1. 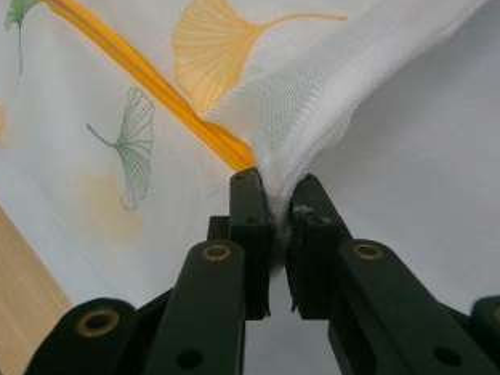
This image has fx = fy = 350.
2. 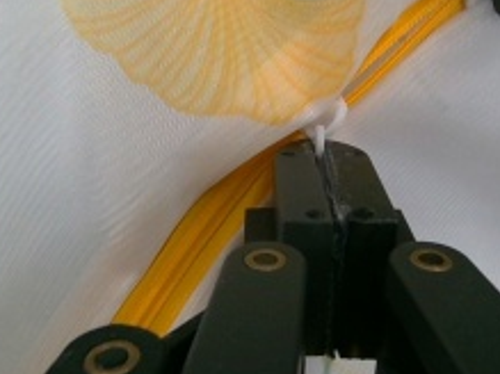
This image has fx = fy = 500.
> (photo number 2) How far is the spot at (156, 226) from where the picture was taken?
9.7 cm
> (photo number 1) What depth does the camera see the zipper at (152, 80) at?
17.8 cm
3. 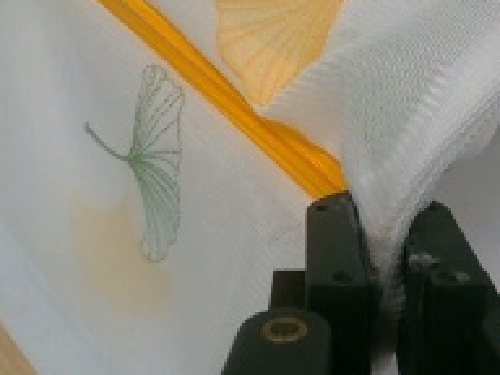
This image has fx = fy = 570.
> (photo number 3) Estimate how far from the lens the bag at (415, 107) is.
10.0 cm
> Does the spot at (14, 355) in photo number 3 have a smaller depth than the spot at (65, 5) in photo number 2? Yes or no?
no
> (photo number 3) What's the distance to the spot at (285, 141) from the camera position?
15.5 cm
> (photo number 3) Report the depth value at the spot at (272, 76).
16.4 cm
